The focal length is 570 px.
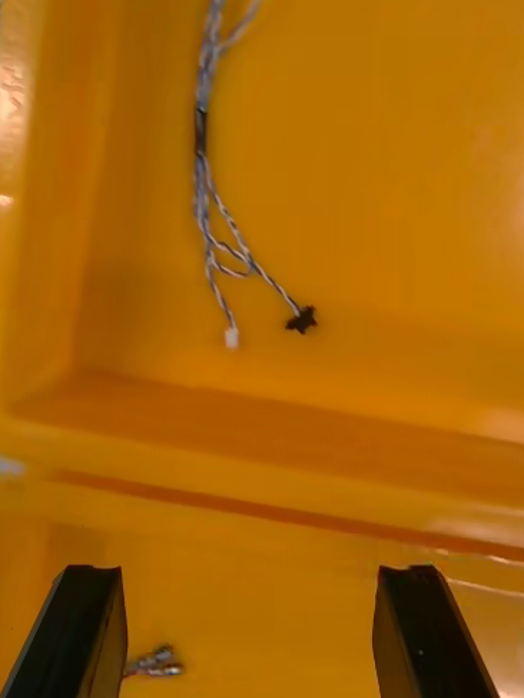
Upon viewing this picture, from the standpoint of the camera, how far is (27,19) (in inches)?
6.77

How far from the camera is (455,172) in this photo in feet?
0.785

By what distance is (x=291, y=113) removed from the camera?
0.772 ft

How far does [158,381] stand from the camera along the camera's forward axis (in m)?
0.258

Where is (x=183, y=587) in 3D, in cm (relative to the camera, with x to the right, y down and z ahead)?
(-3.8, 11.4, 27.8)

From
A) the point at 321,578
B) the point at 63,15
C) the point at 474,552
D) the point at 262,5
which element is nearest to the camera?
the point at 63,15

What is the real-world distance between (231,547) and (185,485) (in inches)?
1.07

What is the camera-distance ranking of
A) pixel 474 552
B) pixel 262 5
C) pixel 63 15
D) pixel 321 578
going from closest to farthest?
pixel 63 15, pixel 474 552, pixel 262 5, pixel 321 578

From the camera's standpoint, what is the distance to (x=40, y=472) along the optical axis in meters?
0.202

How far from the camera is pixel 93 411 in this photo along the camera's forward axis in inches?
8.58

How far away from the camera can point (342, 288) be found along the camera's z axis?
0.250m

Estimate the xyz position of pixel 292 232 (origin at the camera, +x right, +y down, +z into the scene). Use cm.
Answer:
(1.3, -5.1, 24.5)

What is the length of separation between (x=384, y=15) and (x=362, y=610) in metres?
0.270

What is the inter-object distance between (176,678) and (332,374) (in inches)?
6.71

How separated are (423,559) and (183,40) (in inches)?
8.88

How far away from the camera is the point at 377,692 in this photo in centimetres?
28.7

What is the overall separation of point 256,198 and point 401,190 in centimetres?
6.3

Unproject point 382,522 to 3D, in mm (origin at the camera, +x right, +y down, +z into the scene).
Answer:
(42, 61, 203)

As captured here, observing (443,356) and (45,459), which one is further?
(443,356)

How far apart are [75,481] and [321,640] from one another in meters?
0.156

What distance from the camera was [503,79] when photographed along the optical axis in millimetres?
232

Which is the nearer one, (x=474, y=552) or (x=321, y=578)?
(x=474, y=552)

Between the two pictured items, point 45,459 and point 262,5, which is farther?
point 262,5
